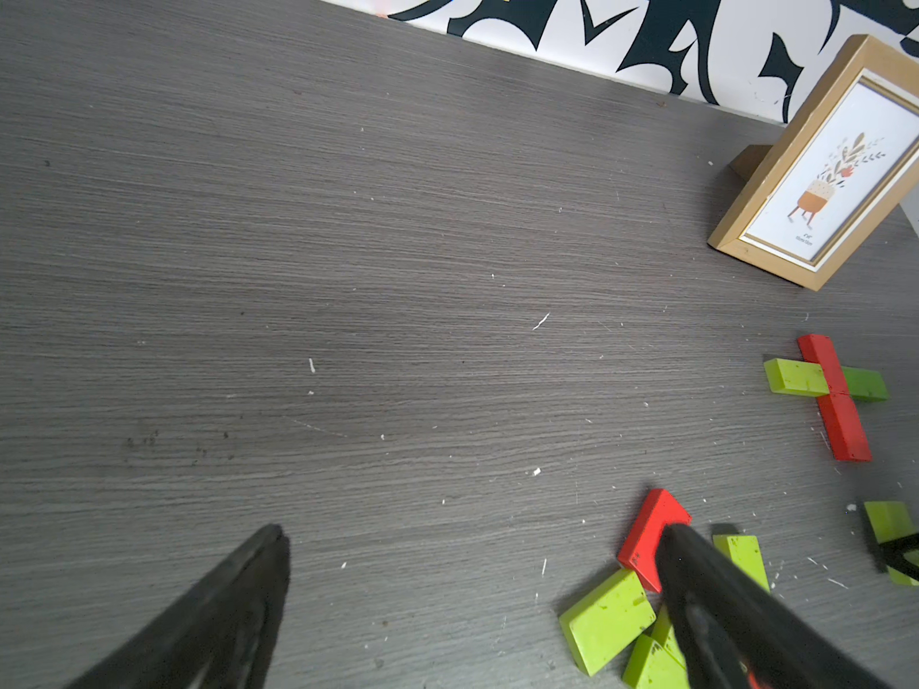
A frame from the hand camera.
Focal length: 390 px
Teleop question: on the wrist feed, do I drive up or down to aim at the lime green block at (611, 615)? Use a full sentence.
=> As shown by the wrist cam, the gripper reaches the lime green block at (611, 615) in aim by moving down.
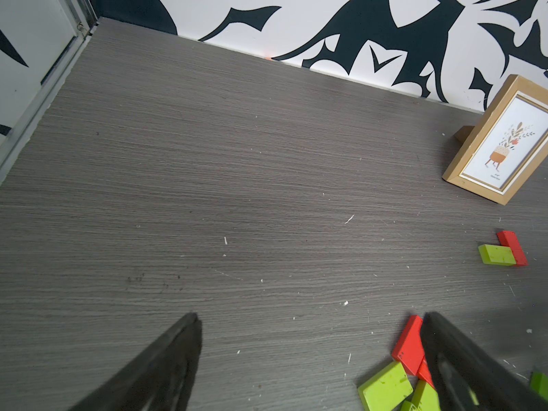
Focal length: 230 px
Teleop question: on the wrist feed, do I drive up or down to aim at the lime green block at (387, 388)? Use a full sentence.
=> As shown by the wrist cam, the gripper reaches the lime green block at (387, 388) in aim by moving down.
